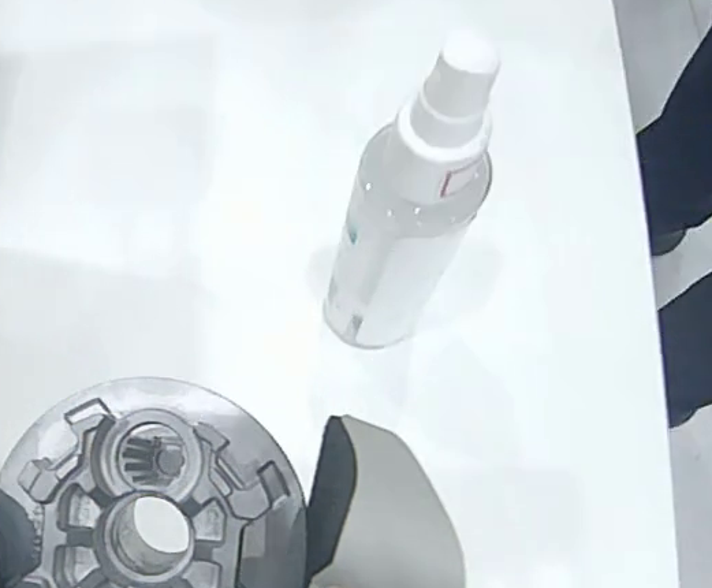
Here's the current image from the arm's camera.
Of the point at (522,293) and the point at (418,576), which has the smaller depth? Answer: The point at (418,576).
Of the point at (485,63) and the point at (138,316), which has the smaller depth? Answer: The point at (485,63).
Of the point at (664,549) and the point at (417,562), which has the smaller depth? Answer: The point at (417,562).
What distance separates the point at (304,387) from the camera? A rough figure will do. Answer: 0.28 meters.
